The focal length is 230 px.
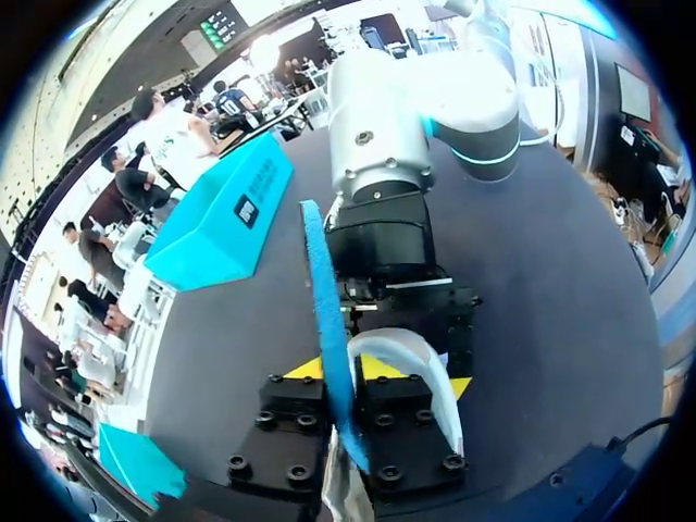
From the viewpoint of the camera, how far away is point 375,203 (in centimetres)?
16.1

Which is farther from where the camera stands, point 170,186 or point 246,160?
point 170,186

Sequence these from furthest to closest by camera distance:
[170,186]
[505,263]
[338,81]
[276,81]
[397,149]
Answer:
[276,81] > [170,186] > [505,263] > [338,81] > [397,149]

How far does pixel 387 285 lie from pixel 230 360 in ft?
0.946

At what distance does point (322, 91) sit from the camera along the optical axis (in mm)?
1876

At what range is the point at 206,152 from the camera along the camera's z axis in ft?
3.819

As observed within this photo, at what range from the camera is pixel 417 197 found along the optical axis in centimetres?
15.0

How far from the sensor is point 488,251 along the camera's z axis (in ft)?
0.809

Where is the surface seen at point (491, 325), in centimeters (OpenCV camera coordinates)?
(15.2, 6.2, 20.1)

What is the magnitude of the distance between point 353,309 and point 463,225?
0.645 ft

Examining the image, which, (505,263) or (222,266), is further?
(222,266)

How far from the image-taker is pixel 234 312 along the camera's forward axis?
1.203ft

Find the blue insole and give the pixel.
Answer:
[326,314]

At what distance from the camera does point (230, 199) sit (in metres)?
0.365

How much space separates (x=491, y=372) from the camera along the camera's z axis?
0.175 m

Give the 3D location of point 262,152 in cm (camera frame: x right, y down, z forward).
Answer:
(-19.7, -26.7, 47.1)

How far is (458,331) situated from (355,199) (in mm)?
132

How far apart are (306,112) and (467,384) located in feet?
8.044
